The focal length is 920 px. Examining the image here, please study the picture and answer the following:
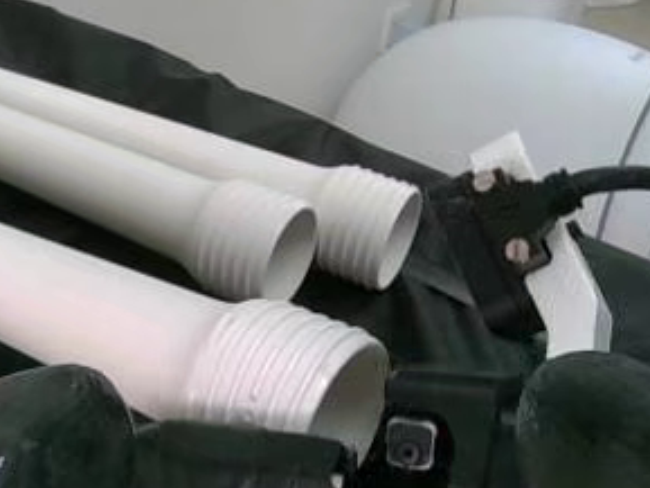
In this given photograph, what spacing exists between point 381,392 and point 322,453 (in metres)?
0.04

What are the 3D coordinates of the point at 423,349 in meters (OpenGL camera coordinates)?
(0.044, -0.048, -0.419)

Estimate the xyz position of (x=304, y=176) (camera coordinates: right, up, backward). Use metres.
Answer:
(-0.010, 0.030, -0.426)

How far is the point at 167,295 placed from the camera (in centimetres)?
29.0

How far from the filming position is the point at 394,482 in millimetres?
227

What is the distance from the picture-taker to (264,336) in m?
0.25

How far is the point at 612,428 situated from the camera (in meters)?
0.08

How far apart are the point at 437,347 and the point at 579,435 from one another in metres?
0.34

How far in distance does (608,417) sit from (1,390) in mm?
57

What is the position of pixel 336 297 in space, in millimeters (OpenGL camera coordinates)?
(5, -26, -440)

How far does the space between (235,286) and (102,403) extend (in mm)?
294

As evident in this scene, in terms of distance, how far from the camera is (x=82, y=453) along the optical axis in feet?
0.26

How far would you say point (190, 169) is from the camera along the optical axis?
1.386 feet

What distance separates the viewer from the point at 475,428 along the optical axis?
0.23 metres

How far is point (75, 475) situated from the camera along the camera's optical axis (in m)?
0.08

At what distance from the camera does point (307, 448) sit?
211 millimetres

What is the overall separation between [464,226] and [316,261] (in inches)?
8.17

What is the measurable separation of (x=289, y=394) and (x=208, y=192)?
0.612 ft

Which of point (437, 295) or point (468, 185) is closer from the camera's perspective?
point (468, 185)
